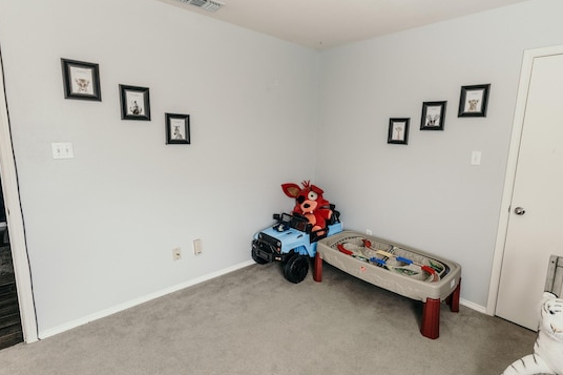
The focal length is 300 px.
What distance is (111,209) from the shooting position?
234 centimetres

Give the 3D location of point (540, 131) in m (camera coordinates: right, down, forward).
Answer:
(1.81, -0.39, 2.00)

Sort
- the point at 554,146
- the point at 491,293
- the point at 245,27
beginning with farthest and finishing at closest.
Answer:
1. the point at 245,27
2. the point at 491,293
3. the point at 554,146

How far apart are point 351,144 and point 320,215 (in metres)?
0.85

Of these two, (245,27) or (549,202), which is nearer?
(549,202)

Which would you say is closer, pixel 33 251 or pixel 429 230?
pixel 33 251

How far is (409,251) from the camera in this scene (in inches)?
107

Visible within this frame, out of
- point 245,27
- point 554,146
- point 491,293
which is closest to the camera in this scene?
point 554,146

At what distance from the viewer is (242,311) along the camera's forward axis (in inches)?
96.7

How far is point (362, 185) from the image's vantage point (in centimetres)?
317

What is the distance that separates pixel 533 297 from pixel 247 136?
2.71 metres

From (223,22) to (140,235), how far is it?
196cm

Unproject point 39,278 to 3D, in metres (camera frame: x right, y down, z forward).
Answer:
(-1.62, 0.61, 2.13)

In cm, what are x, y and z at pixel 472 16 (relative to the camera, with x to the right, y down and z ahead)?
(148, -132, 221)

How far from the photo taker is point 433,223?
2637mm

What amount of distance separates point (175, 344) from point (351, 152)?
2350 millimetres

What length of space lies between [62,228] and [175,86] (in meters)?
1.32

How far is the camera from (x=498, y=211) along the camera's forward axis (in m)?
2.25

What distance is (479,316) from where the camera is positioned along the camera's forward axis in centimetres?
235

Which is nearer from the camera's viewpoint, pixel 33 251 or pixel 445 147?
pixel 33 251

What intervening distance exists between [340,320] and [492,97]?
2.07 m

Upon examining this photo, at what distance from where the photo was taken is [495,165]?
2221 mm

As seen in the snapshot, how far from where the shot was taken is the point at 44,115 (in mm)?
1994
